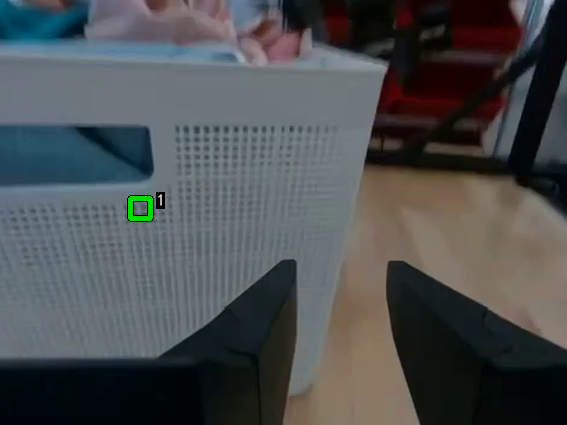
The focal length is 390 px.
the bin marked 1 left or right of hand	left
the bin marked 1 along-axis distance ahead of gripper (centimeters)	7
